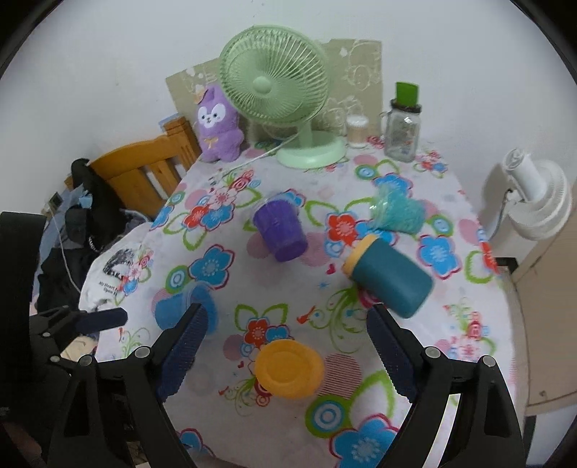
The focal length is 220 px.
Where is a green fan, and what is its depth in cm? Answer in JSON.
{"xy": [273, 75], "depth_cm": 28.1}
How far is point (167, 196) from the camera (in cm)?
82.4
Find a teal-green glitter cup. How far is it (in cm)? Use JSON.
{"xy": [393, 212], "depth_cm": 29.2}
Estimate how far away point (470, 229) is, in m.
0.305
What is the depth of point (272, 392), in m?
0.166
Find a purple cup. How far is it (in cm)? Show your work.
Pixel: (275, 220)
Opposite edges: (266, 201), (298, 256)
Size in pixels = sqrt((298 - 266)^2 + (256 - 201)^2) = 64 px
Physical size: about 9.3 cm
Distance = focal length * physical size / size in pixels = 220 * 9.3 / 64 = 32.0 cm
